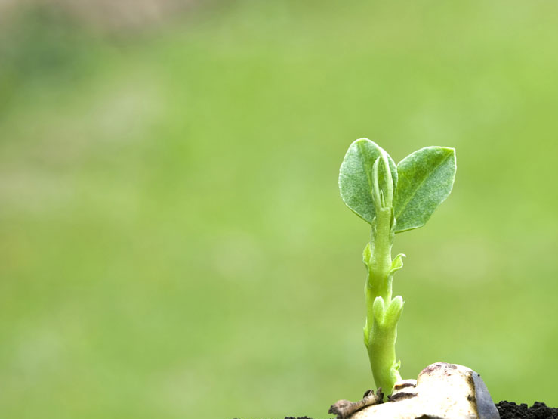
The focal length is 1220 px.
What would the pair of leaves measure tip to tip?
1.7 cm
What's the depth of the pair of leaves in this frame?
18.3 cm
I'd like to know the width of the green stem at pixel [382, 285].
0.4 cm
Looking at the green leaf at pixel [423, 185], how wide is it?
0.8 cm
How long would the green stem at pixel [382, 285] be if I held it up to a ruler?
3.4 cm
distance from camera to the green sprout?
17.8 cm
